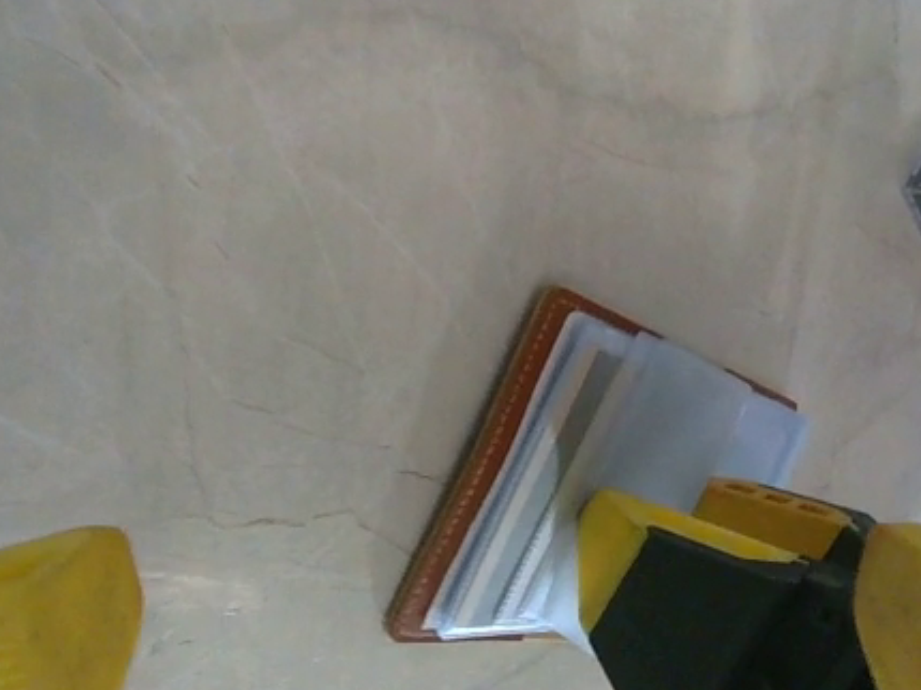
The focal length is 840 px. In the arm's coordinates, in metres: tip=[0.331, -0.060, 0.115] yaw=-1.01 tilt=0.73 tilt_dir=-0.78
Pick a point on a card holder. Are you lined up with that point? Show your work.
Card holder: at (493, 455)
Where the gripper would land if lowered straight down: (165, 325)
Gap right in the picture: about 0.078 m
Gap up in the picture: about -0.056 m
Picture right, in the arm's axes = (cos(yaw), sin(yaw)) = (cos(-1.01), sin(-1.01)) = (0.532, -0.847)
Picture up, in the arm's axes = (-sin(yaw), cos(yaw)) = (0.847, 0.532)
Move = gap right * picture right + gap up * picture up = 0.078 * (0.532, -0.847) + (-0.056) * (0.847, 0.532) = (-0.006, -0.096) m
Goal = tip + move = (0.331, -0.060) + (-0.006, -0.096) = (0.325, -0.156) m
Distance to move = sqrt((-0.006)^2 + (-0.096)^2) = 0.096 m
Lined up (within 0.02 m)? 0.096 >= 0.02, so no
